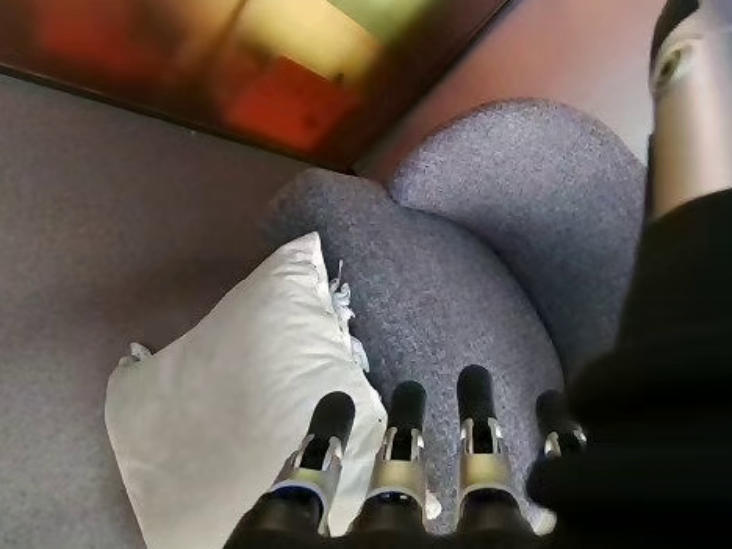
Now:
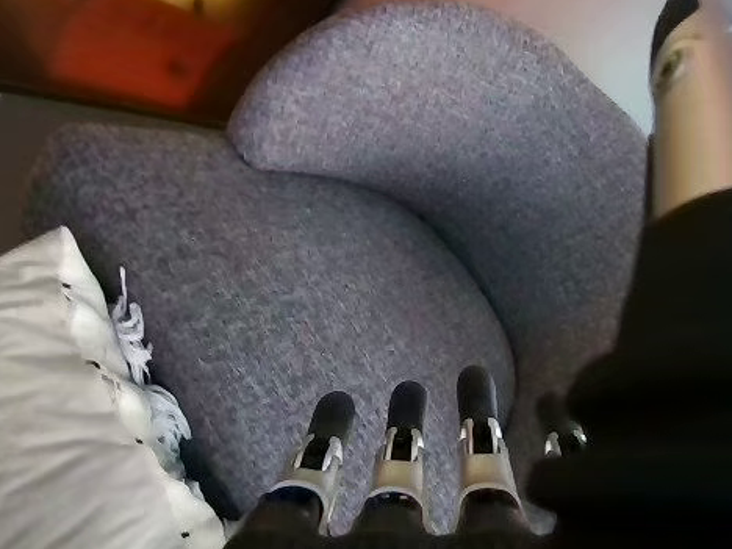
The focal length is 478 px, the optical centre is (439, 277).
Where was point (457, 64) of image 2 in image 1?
[542, 144]
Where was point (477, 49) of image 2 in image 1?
[557, 134]
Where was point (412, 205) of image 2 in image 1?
[491, 242]
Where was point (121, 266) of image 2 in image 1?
[340, 259]
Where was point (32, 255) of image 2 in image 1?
[300, 246]
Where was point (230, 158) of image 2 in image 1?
[386, 197]
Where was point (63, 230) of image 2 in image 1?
[315, 234]
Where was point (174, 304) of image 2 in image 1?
[370, 285]
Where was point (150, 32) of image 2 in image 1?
[302, 95]
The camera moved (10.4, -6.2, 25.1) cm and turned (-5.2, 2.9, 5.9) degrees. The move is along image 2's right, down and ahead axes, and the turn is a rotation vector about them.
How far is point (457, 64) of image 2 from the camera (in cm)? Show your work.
Match in image 1: (542, 144)
Lens distortion: small
Without the rotation = (542, 144) rotated by (5.2, -2.9, -5.9) degrees = (503, 88)
Parallax in x = 503 − 457 = 46 px
Pixels from centre = 503 − 439 = 64 px
Depth = (focal length × move right − pixels from centre × move ahead) ÷ parallax = (478 × 10.4 − 64 × 25.1) ÷ 46 = (4971.2 − 1606.4) ÷ 46 = 3364.8 ÷ 46 = 73.1 cm
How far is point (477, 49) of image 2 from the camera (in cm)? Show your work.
Match in image 1: (557, 134)
Lens distortion: small
Without the rotation = (557, 134) rotated by (5.2, -2.9, -5.9) degrees = (517, 77)
Parallax in x = 517 − 477 = 40 px
Pixels from centre = 517 − 439 = 78 px
Depth = (focal length × move right − pixels from centre × move ahead) ÷ parallax = (478 × 10.4 − 78 × 25.1) ÷ 40 = (4971.2 − 1957.8) ÷ 40 = 3013.4 ÷ 40 = 75.3 cm
